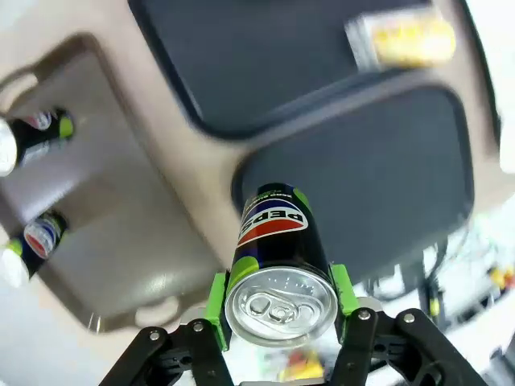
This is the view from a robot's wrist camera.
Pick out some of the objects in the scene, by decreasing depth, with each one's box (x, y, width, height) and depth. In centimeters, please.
1. brown metal tray: [0, 36, 219, 296], 36.6 cm
2. black tray: [233, 86, 241, 195], 36.5 cm
3. black tray: [129, 0, 300, 138], 29.7 cm

